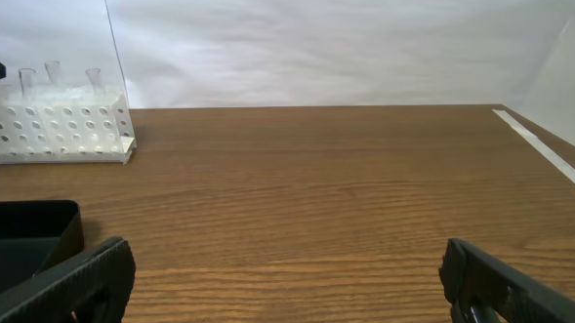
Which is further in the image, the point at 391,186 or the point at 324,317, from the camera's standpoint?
the point at 391,186

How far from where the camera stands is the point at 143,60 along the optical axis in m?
0.557

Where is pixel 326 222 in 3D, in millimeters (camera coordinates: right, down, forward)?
(44, 68, 361)

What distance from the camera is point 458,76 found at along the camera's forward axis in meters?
0.639

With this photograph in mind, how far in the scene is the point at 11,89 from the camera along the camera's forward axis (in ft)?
1.342

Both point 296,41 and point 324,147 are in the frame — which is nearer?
point 324,147

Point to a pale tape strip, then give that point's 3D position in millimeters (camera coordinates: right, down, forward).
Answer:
(552, 161), at (416, 0, 496)

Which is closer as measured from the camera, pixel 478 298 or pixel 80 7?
pixel 478 298

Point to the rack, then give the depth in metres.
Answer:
(55, 127), 0.402 metres

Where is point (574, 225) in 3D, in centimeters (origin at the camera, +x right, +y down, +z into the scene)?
(33.7, 7.6, 37.1)

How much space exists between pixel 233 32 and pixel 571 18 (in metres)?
0.624

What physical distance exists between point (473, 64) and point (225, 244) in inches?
23.51

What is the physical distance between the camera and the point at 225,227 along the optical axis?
34.6 cm

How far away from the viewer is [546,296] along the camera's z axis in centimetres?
6.3

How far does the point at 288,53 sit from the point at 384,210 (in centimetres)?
34.2

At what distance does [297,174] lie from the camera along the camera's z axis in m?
0.438

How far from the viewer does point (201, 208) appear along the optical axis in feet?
1.223

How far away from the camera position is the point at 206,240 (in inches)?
13.00

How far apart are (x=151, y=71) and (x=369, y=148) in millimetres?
404
